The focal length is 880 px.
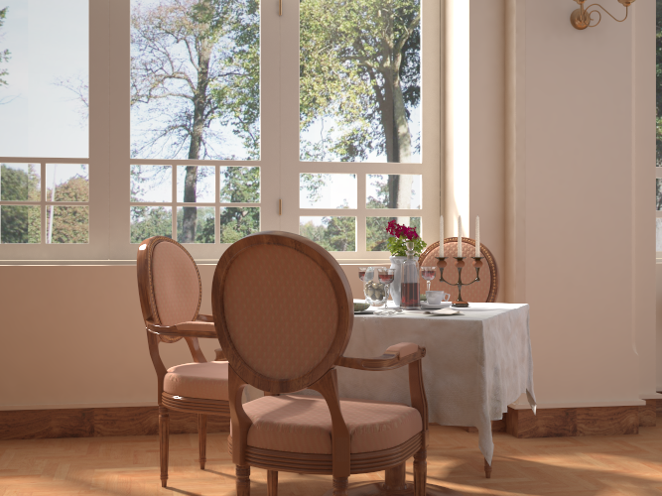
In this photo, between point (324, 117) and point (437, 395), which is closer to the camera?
point (437, 395)

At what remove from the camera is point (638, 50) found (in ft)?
14.4

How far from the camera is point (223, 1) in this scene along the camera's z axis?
14.2ft

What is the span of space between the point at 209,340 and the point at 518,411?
1.48 metres

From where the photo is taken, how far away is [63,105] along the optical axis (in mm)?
4178

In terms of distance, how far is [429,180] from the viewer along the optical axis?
179 inches

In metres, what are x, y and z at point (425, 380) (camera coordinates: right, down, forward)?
(0.28, 0.39, 2.60)

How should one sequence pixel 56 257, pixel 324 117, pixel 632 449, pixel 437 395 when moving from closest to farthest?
pixel 437 395, pixel 632 449, pixel 56 257, pixel 324 117

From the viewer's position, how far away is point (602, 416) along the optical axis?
4.20 m

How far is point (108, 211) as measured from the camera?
4.21m

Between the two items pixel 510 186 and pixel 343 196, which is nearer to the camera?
pixel 510 186

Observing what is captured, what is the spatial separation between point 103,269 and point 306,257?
2.14 meters

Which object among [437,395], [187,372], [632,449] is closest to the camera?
[437,395]

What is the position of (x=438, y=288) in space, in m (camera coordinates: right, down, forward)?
(0.47, 0.18, 3.90)

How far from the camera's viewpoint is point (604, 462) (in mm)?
3670

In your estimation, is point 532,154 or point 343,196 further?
point 343,196

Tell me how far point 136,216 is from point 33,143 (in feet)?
1.96

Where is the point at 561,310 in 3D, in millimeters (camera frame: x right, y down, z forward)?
(1070, 289, 4151)

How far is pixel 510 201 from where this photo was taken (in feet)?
13.8

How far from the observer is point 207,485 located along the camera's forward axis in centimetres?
326

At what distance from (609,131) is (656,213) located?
32.6 inches

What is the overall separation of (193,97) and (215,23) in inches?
15.2

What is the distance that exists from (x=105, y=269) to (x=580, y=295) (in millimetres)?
2220
